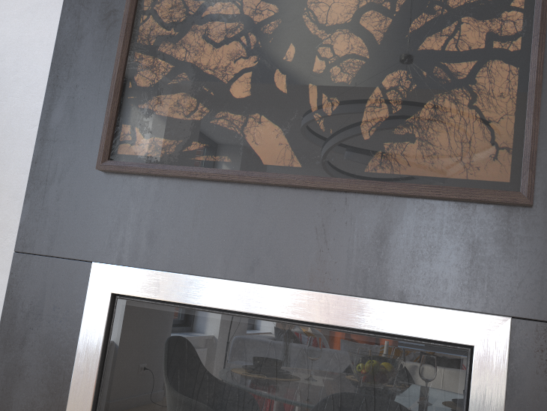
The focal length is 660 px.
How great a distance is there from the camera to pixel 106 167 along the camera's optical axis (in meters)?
1.70

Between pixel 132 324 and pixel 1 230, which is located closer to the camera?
pixel 132 324

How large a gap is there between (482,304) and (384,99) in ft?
1.66

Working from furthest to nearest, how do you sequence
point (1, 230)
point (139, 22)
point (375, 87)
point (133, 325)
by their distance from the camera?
point (1, 230) → point (139, 22) → point (133, 325) → point (375, 87)

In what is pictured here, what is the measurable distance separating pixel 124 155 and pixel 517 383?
1064mm

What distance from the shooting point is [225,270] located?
62.5 inches

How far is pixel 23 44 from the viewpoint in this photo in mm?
2293

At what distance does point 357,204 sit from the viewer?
1519 mm

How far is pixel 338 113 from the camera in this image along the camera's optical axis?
1.55 metres

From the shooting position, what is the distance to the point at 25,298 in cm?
174

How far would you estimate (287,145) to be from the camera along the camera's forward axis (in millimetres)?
1576

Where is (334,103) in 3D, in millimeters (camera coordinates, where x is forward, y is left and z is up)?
(1559, -144, 241)

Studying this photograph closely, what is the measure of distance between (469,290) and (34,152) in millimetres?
1183

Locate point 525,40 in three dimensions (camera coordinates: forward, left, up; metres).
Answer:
(1.45, -0.56, 0.36)

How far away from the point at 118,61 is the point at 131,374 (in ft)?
2.62

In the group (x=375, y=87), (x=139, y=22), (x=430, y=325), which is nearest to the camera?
(x=430, y=325)

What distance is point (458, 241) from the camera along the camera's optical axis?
1.44 metres

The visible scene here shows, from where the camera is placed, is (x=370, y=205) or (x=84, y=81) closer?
(x=370, y=205)

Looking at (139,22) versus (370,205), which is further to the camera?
(139,22)

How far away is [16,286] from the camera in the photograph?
1755mm

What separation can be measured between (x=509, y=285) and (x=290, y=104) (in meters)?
0.64

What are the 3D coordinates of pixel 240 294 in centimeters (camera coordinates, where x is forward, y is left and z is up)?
(156, 8, -21)

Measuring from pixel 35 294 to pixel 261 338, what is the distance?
623mm
